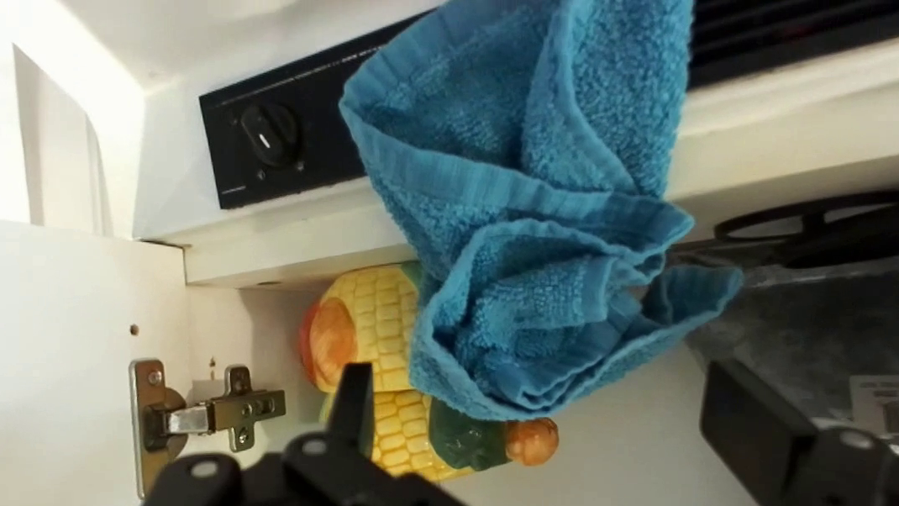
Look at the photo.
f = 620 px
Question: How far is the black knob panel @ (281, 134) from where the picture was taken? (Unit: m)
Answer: ~0.254 m.

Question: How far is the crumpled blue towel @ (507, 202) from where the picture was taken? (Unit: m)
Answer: ~0.204 m.

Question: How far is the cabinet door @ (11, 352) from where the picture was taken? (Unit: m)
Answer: ~0.243 m.

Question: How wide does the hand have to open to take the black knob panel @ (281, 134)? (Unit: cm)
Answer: ~2.1 cm.

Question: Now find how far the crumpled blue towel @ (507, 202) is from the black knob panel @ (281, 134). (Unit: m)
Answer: ~0.106 m.

